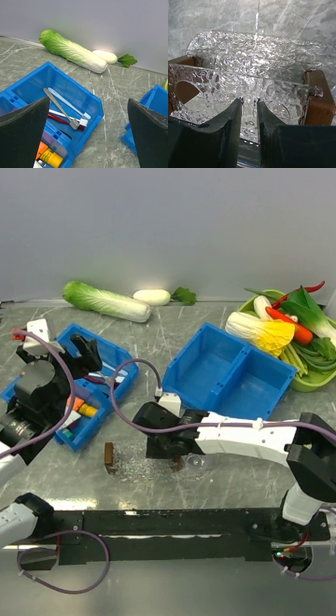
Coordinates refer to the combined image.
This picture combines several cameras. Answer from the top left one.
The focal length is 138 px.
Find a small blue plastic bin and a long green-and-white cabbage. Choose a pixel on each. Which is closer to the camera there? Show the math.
Small blue plastic bin: pixel (27, 84), depth: about 38.5 cm
Long green-and-white cabbage: pixel (71, 52), depth: about 56.1 cm
Depths: 38.5 < 56.1
Closer: small blue plastic bin
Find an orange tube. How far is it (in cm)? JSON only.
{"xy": [50, 157], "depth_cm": 34.6}
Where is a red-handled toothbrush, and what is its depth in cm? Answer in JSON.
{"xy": [61, 119], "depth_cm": 43.3}
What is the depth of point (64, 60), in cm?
60.3
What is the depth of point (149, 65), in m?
0.734
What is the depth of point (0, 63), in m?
0.500
